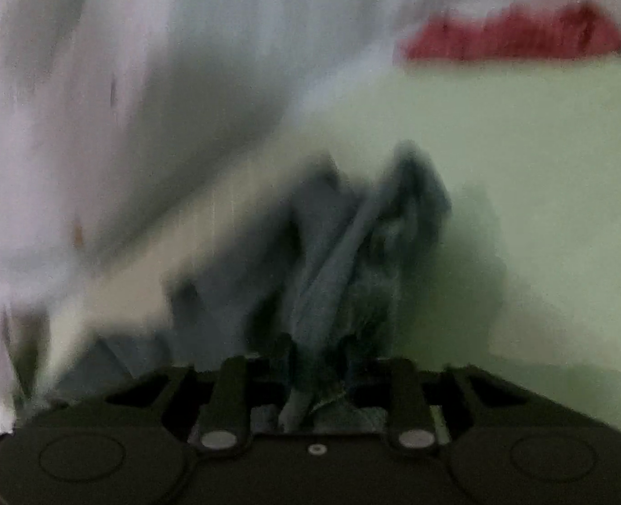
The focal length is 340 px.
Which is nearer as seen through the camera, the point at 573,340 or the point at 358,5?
the point at 573,340

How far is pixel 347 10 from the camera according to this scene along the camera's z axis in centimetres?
43.9

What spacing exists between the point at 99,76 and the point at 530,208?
1.866 feet

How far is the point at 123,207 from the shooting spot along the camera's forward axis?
0.527 meters

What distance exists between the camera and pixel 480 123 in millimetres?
343

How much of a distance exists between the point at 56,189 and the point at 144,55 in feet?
0.918

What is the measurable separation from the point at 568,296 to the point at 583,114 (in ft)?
0.801

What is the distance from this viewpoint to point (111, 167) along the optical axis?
1.548 feet

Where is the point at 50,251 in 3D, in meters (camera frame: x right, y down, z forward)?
(-0.525, -0.004, 0.529)

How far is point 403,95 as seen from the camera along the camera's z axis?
1.549ft

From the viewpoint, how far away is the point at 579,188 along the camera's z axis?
219 millimetres

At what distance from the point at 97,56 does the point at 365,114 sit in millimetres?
427

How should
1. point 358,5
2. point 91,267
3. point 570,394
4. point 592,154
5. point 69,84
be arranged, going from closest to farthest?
point 570,394
point 592,154
point 69,84
point 358,5
point 91,267

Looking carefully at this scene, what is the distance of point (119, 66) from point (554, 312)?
0.580 metres

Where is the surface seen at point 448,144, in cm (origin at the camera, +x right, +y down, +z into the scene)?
(15.6, -12.3, 34.7)

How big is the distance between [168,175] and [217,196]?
0.095 meters

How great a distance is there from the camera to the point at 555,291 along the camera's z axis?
0.605 ft

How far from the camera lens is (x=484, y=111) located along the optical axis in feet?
1.159

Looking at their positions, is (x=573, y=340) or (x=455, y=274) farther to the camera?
(x=455, y=274)

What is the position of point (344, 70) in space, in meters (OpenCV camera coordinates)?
(0.056, -0.312, 0.515)

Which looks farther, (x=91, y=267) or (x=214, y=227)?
(x=91, y=267)

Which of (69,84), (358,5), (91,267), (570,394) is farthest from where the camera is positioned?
(91,267)

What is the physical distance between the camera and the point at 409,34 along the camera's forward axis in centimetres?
49.2
